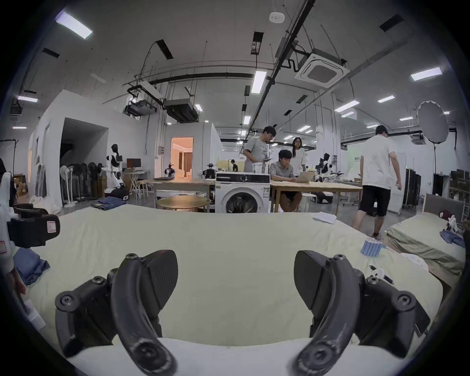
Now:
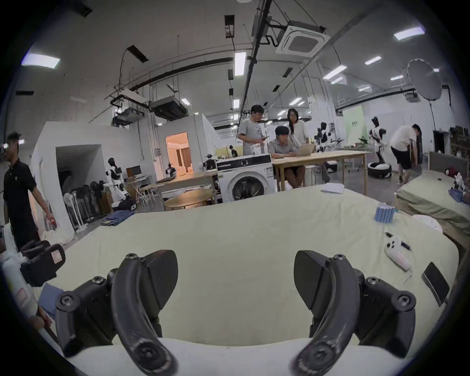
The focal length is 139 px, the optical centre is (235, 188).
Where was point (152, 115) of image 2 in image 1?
[164, 113]
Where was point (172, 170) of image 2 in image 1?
[172, 171]
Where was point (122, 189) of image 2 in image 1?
[118, 177]
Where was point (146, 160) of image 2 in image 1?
[148, 156]
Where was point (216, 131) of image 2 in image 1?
[222, 143]
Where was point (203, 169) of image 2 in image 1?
[202, 177]
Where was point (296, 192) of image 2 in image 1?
[289, 215]
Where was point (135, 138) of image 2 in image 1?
[143, 132]
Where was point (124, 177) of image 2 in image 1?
[123, 166]
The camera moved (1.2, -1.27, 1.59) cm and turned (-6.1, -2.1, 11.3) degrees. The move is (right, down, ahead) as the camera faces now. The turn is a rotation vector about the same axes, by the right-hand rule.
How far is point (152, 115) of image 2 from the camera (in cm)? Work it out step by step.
Match in image 1: (164, 113)
Lens distortion: too large to triangulate
Estimated depth: about 513.1 cm
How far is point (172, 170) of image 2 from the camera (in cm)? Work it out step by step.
Match in image 1: (172, 171)
Lens distortion: small
Without the rotation = (172, 171) rotated by (6.1, 2.1, -11.3) degrees = (174, 168)
Disparity in x = 174 - 172 = 2 px, too small to triangulate
Estimated depth: about 352.5 cm
